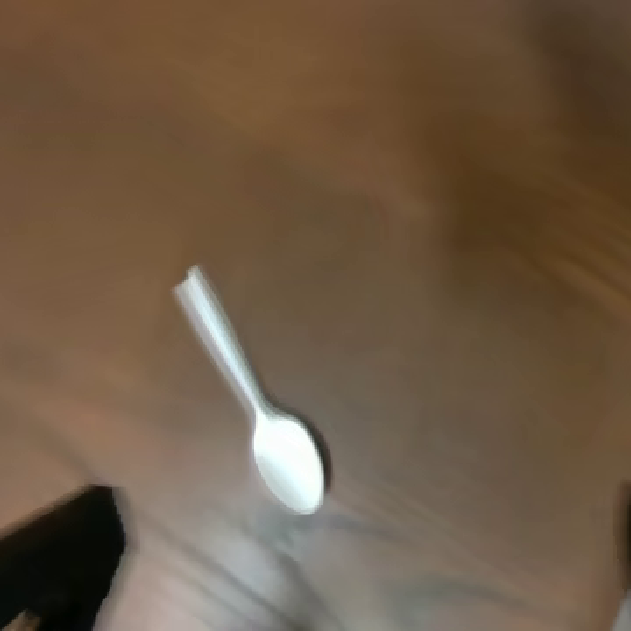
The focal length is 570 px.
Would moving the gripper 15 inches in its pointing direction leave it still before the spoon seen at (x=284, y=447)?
no
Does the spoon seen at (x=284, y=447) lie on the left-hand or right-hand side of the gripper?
I'm going with left.
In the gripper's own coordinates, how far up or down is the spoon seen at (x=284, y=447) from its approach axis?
Move 6.1 inches down.
